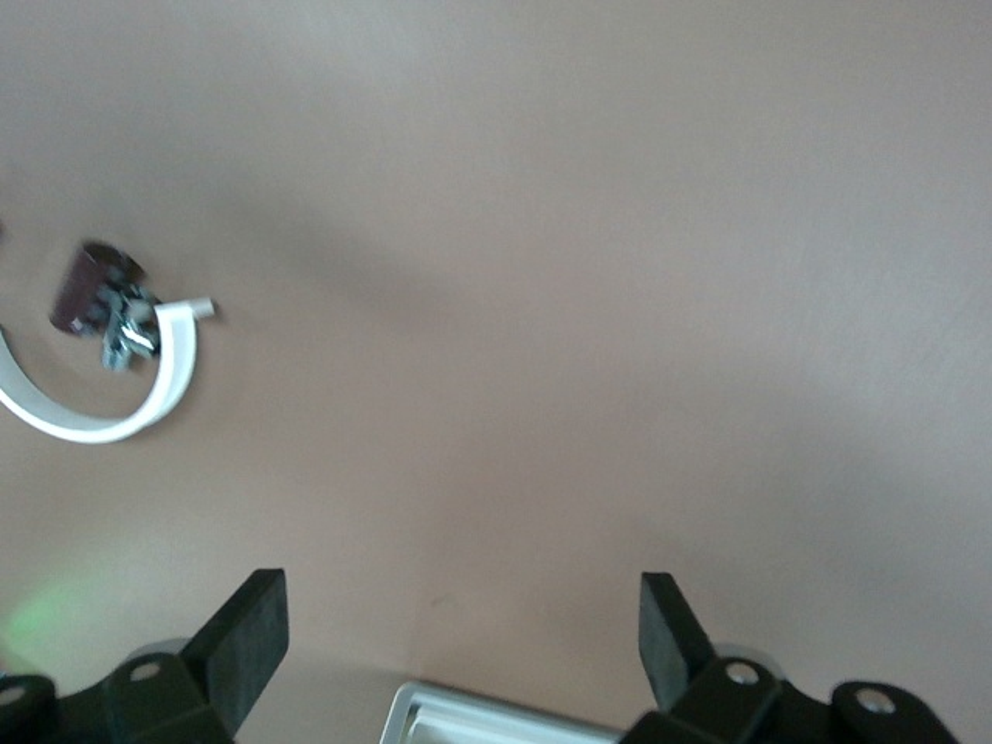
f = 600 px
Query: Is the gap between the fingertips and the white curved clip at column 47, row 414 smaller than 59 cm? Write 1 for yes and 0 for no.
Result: 1
